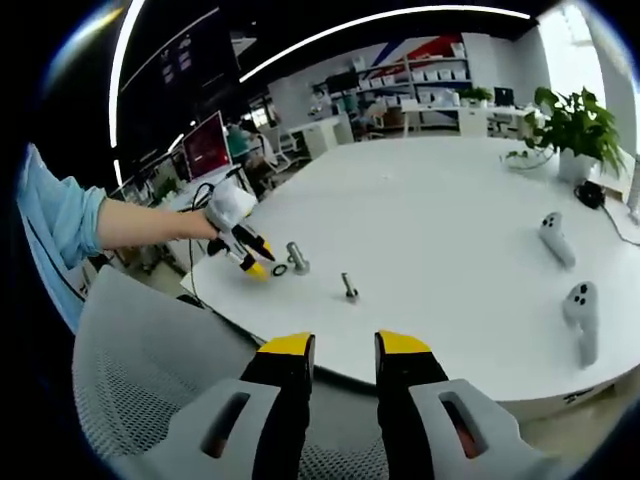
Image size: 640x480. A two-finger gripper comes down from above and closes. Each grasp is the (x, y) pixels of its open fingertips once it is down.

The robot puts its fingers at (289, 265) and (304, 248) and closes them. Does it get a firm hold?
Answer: Yes

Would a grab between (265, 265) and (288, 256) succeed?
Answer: No

